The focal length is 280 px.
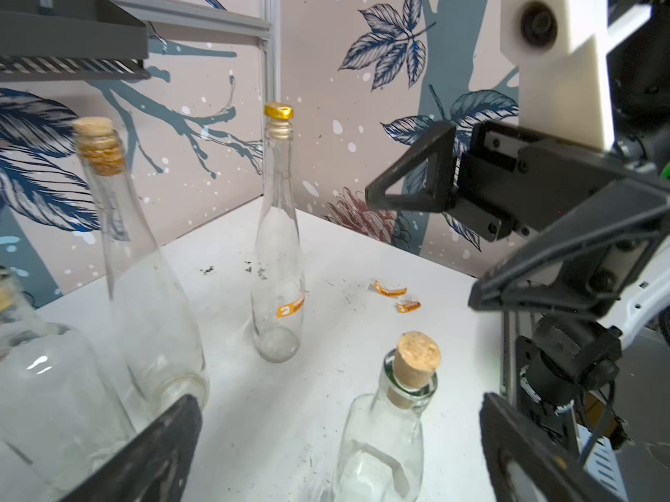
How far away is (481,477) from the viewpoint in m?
0.349

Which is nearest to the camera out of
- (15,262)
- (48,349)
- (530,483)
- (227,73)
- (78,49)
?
(530,483)

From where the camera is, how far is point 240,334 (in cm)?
47.5

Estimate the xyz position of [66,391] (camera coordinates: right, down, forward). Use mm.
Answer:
(-202, 99, 216)

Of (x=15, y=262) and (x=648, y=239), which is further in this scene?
(x=15, y=262)

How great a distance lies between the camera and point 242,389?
0.403 meters

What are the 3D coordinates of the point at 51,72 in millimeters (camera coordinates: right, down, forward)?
(-321, -190, 319)

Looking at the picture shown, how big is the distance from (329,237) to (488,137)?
0.561 metres

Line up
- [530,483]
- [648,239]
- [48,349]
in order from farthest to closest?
1. [48,349]
2. [648,239]
3. [530,483]

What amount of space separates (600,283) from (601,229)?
3.8cm

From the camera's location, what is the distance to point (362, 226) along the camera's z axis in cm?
84.6

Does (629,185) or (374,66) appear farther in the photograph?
(374,66)

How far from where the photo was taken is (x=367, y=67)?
24.60 inches

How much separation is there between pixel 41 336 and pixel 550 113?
1.166 ft

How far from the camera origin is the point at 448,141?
198 millimetres

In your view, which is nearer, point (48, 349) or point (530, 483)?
point (530, 483)

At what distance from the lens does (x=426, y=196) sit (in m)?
0.222

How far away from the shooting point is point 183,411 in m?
0.082

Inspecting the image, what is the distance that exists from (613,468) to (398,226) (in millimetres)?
565

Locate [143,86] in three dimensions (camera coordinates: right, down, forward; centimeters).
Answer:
(-36.4, -29.4, 53.4)

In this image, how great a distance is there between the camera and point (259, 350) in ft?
1.435

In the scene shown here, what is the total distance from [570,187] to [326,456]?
361 mm

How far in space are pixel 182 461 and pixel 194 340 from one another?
0.241m
